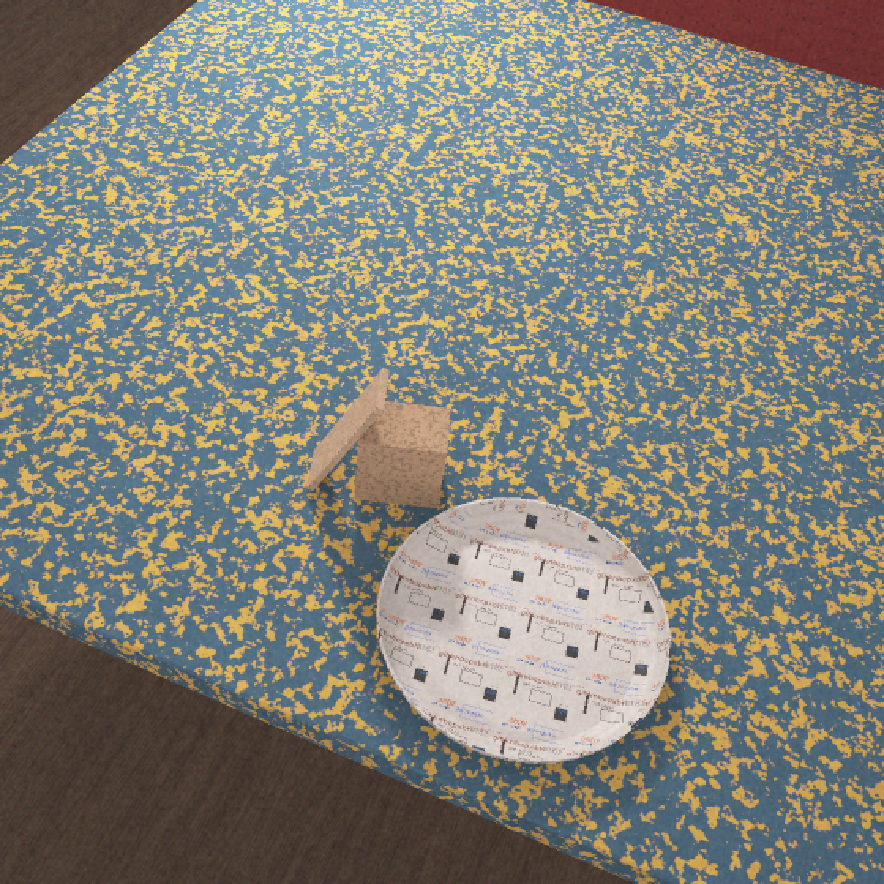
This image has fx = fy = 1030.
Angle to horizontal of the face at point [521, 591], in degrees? approx. 0°
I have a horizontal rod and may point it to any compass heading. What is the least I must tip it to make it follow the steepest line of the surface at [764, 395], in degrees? approx. 0°
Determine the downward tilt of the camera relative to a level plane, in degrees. approx. 50°
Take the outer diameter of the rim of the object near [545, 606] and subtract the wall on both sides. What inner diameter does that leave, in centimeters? approx. 21.5 centimetres
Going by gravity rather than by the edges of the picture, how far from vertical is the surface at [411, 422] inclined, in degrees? approx. 90°
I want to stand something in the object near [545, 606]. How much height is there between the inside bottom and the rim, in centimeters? approx. 1.8 centimetres
